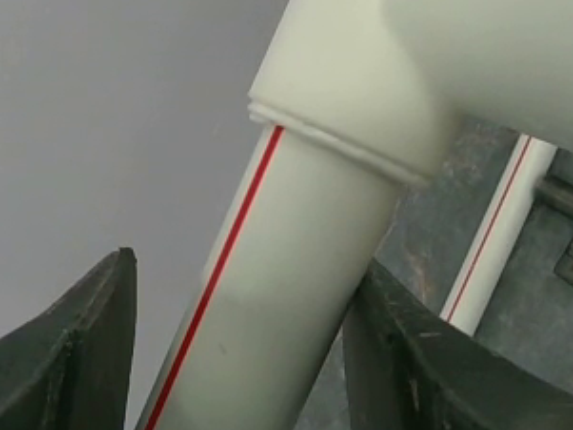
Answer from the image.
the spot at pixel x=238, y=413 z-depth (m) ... 0.12
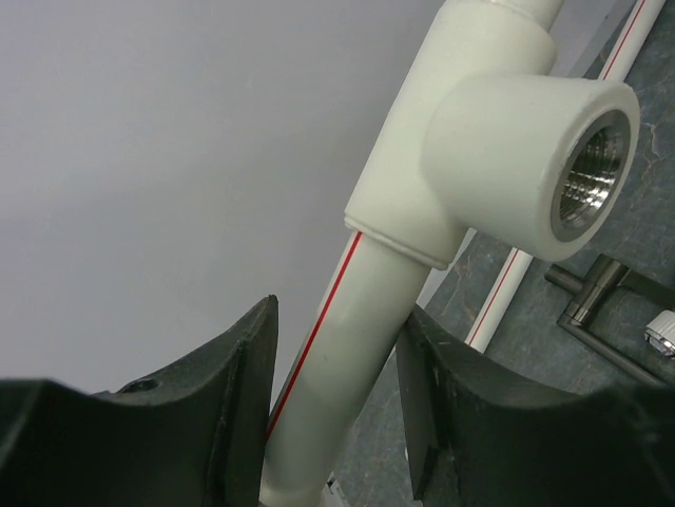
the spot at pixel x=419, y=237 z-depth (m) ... 0.10
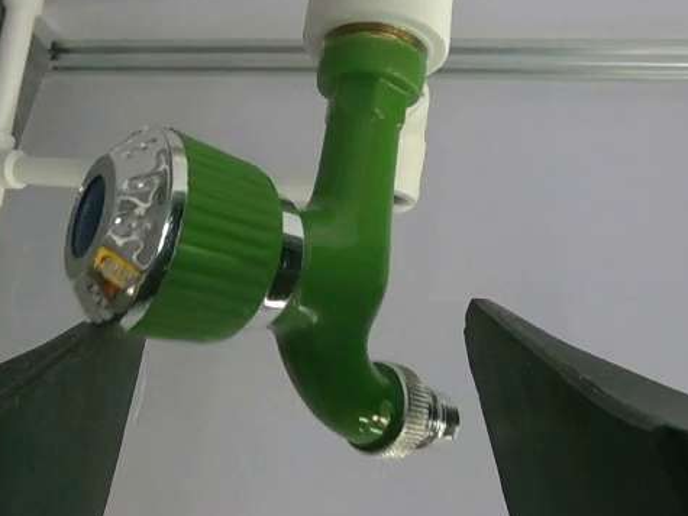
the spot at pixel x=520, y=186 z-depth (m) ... 0.54
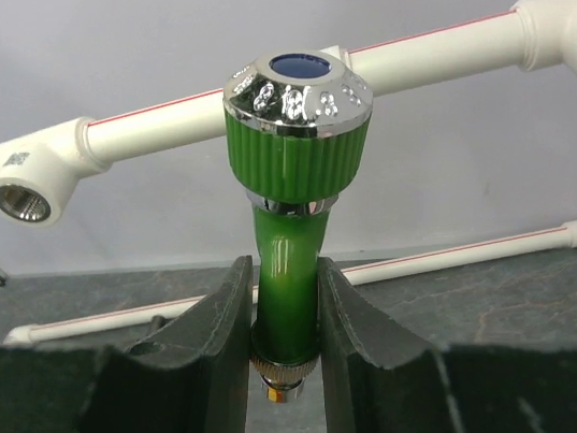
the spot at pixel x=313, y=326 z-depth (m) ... 0.13
